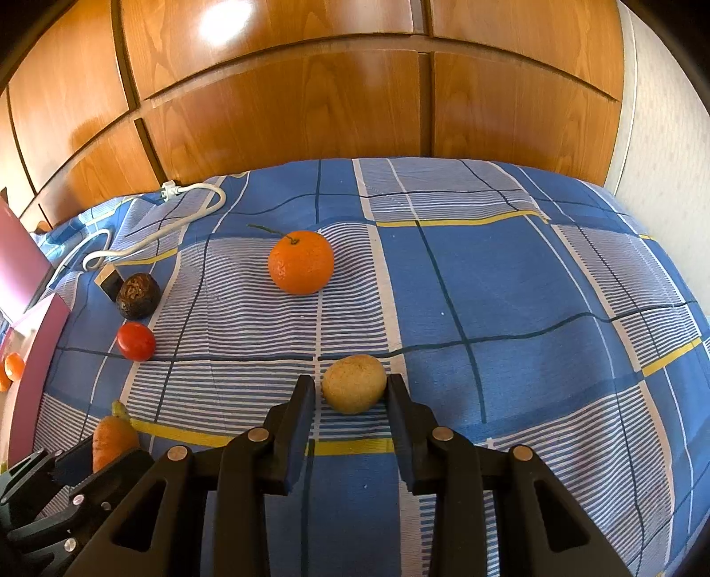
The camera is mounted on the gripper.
Would you say the round tan potato at 353,384 or the orange at 301,262 is farther from the camera?
The orange, it's more distant.
How long would a straight line from the orange at 301,262 to the round tan potato at 353,384 be?
I get 3.0 in.
Which of the spot at pixel 378,470 and the spot at pixel 339,322 is at the front, depth-wise?
The spot at pixel 378,470, I think.
between the spot at pixel 391,420 and the spot at pixel 189,410 which is further from camera
The farther one is the spot at pixel 189,410.
